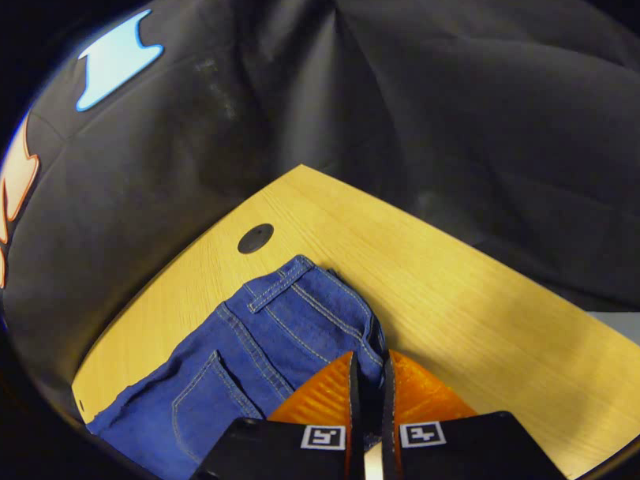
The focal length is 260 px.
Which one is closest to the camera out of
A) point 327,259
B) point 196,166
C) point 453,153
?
point 327,259

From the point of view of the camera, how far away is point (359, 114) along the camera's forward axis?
48.5 centimetres

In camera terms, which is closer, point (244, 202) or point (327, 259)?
point (327, 259)

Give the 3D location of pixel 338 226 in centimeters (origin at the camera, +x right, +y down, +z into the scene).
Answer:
(2.1, -1.8, 29.7)

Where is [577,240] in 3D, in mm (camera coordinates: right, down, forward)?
(485, -5, 289)

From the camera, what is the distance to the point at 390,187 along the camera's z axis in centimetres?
63.4

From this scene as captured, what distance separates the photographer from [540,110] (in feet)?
0.81

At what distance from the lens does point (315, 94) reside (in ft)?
1.35

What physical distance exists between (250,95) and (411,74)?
1.034ft

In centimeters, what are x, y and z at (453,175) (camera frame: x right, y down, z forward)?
(30.0, -17.4, 50.3)

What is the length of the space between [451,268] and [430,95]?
1.403 feet

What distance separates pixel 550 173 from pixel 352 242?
39.2 centimetres

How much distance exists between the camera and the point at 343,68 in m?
0.40

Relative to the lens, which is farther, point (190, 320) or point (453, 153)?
point (453, 153)

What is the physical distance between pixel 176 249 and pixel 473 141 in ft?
2.03

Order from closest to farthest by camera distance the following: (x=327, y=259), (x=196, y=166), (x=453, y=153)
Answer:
(x=327, y=259) < (x=196, y=166) < (x=453, y=153)

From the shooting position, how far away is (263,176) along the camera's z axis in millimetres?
449

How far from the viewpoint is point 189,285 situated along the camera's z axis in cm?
33.3

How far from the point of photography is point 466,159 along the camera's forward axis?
45.0 cm

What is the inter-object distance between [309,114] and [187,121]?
0.23 m

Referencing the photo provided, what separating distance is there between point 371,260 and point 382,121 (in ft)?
1.51

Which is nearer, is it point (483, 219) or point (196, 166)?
point (196, 166)

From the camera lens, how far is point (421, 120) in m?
0.46
